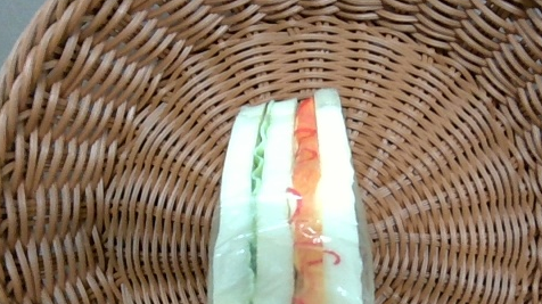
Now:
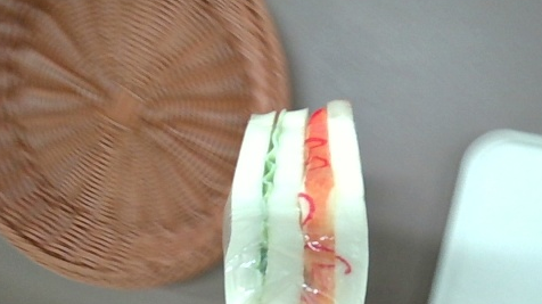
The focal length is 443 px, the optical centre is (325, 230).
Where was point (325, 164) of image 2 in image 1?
moved
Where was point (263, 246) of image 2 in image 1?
moved
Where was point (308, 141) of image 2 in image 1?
moved
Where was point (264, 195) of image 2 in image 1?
moved
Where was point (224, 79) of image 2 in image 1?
[497, 226]
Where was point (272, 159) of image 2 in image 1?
moved
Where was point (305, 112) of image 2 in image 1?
moved
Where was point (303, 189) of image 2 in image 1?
moved
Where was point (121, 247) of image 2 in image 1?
out of view
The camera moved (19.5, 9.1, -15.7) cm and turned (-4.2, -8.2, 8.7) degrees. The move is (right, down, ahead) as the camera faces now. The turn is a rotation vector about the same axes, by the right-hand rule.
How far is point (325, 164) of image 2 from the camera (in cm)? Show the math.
In image 1: it moved, so can't triangulate
Depth by eye ≈ 16.0 cm
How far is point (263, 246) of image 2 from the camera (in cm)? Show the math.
In image 1: it moved, so can't triangulate
Depth by eye ≈ 14.5 cm
